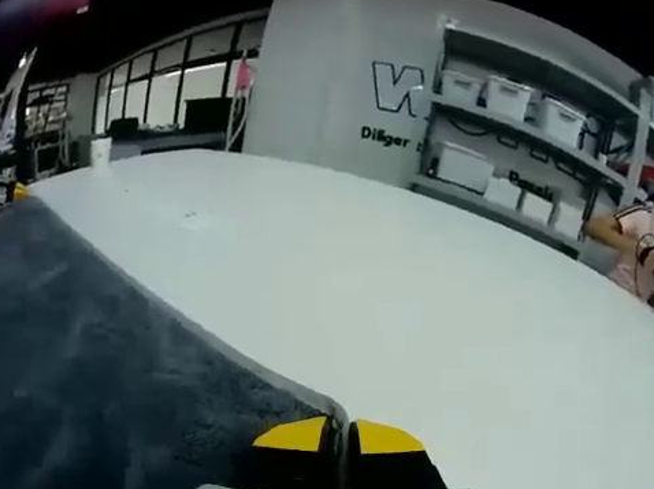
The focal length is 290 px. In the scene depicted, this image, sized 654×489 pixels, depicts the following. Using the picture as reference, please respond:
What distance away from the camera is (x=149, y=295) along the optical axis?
0.558 ft

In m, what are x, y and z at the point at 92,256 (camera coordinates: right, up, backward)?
(-0.215, 0.000, -0.202)

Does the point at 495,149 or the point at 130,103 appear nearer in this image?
the point at 495,149

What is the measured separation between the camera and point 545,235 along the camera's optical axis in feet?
6.063

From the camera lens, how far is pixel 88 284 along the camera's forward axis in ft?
0.535

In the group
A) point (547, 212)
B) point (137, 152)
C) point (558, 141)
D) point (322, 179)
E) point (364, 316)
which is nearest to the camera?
point (364, 316)

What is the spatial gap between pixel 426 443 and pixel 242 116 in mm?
2873

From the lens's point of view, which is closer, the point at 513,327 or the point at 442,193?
the point at 513,327

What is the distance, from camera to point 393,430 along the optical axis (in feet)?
0.278

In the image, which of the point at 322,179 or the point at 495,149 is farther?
the point at 495,149

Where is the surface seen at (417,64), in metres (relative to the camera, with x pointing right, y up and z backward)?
(0.751, 1.573, -2.050)

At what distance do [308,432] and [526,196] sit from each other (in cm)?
216.0

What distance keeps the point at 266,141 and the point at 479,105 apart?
199.6 centimetres

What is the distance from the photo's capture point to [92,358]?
107mm

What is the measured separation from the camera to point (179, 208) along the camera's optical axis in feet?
1.146

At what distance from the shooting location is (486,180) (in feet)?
5.850

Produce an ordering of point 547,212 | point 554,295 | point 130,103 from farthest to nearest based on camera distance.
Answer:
point 130,103 → point 547,212 → point 554,295

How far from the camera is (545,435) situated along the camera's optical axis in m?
0.106

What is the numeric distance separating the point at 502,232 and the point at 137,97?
6.238 meters

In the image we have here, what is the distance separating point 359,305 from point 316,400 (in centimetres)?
9.6

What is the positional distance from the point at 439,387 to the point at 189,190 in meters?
0.447

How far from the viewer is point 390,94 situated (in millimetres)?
2235

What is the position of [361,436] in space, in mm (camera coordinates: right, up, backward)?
(12, -65, -82)
